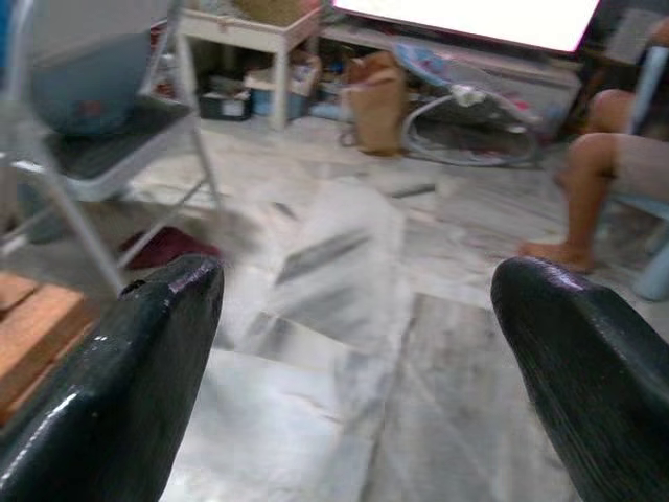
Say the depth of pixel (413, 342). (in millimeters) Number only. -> 1020
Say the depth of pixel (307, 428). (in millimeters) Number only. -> 846
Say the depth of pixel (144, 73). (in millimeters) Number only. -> 898
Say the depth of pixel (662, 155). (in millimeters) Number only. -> 1043
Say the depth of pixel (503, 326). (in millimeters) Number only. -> 101
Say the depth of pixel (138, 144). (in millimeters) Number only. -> 844
